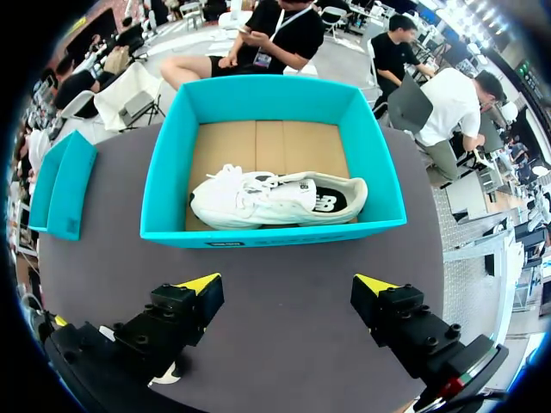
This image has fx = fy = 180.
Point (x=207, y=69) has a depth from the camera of 637 millimetres.
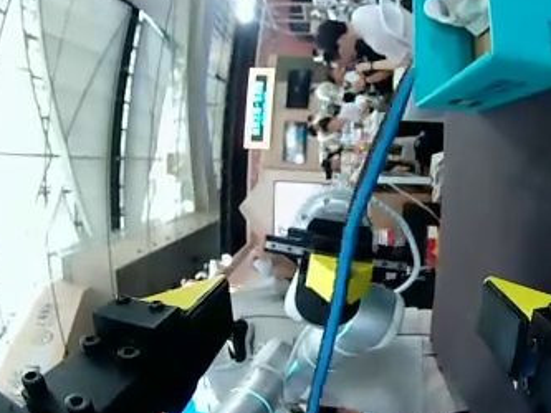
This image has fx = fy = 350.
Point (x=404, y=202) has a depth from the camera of 2573 millimetres.
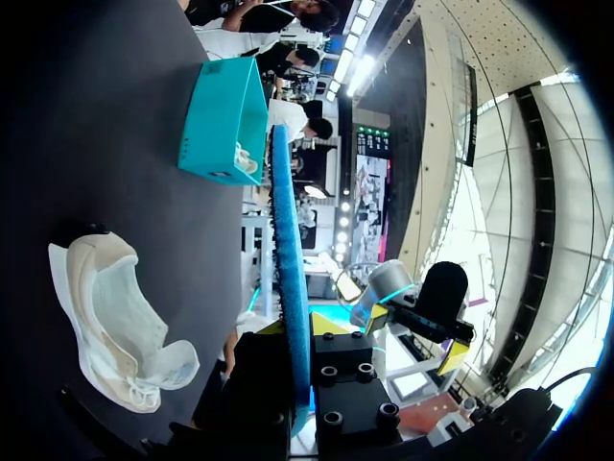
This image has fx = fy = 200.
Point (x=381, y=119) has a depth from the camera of 5744 millimetres.
